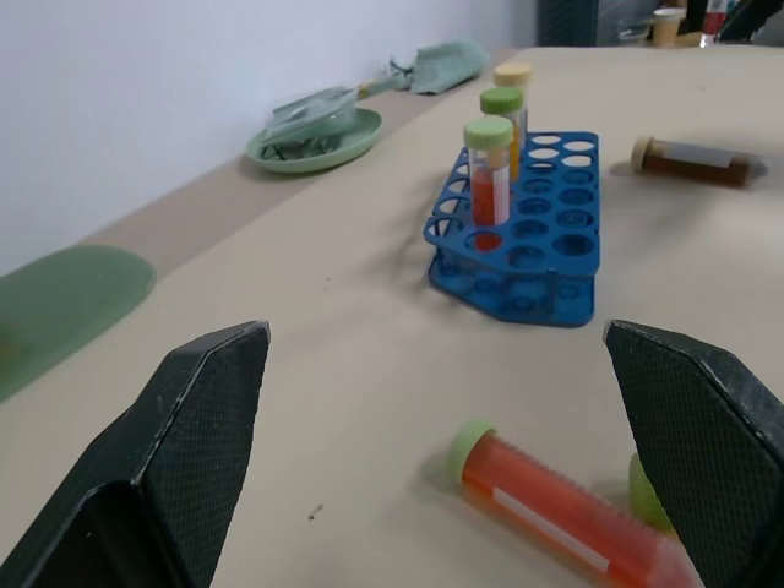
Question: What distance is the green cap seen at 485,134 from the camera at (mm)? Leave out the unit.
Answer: 324

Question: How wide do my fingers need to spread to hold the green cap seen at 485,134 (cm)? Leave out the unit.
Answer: 3.3

